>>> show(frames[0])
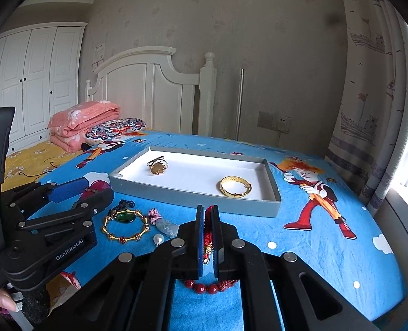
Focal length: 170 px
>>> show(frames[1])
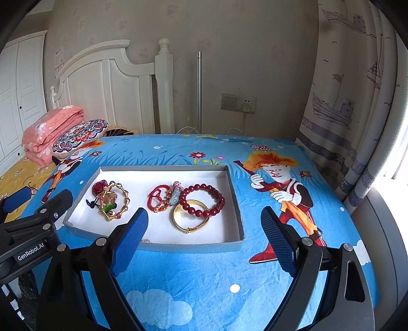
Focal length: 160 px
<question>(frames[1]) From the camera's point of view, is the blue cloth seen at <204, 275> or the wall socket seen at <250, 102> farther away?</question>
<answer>wall socket</answer>
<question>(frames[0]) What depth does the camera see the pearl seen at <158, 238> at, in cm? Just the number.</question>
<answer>18.1</answer>
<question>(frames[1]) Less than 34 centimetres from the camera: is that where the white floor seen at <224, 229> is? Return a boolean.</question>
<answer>true</answer>
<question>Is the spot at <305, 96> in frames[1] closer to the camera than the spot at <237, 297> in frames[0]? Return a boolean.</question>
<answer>false</answer>
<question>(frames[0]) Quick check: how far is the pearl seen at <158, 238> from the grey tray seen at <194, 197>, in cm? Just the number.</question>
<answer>8.4</answer>
